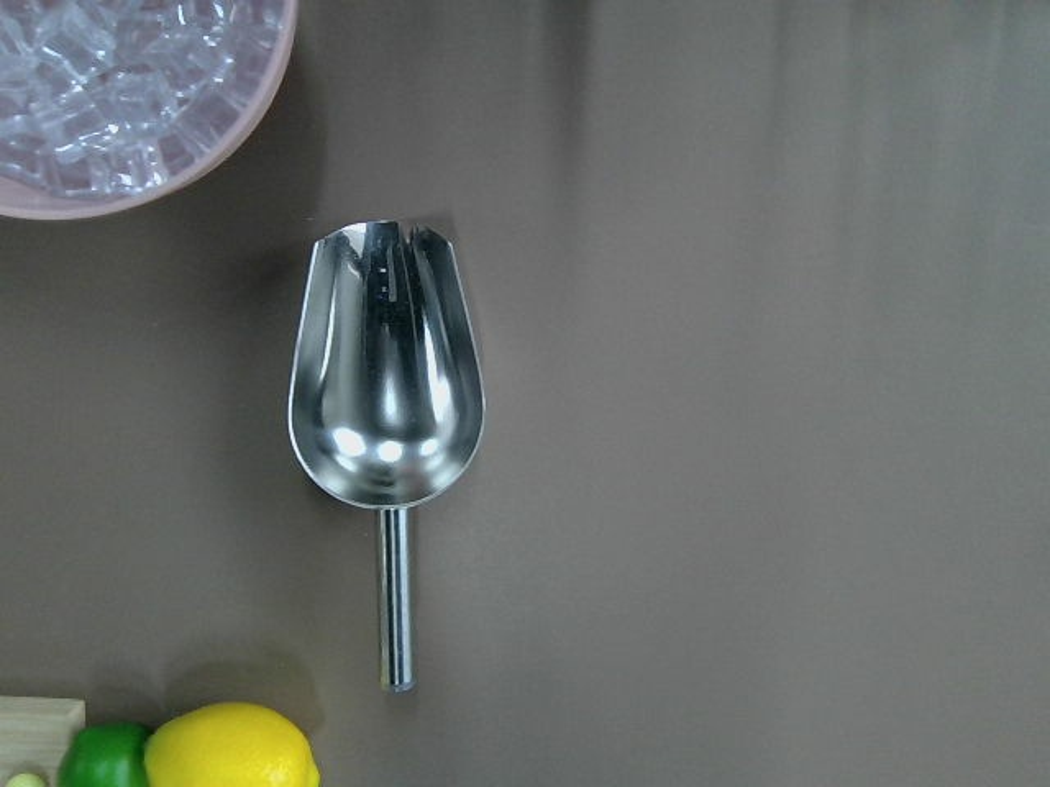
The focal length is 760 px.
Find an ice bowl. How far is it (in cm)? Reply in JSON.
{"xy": [128, 97], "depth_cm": 32.4}
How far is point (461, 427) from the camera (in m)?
0.39
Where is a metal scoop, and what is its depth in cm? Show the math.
Pixel: (384, 400)
Edges: (386, 222), (386, 689)
Size in pixels = 689 - 222 = 467 px
True size: about 23.9 cm
Distance = focal length * true size / size in pixels = 760 * 23.9 / 467 = 38.9 cm
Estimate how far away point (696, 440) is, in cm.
43.4
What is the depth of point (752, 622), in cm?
45.5
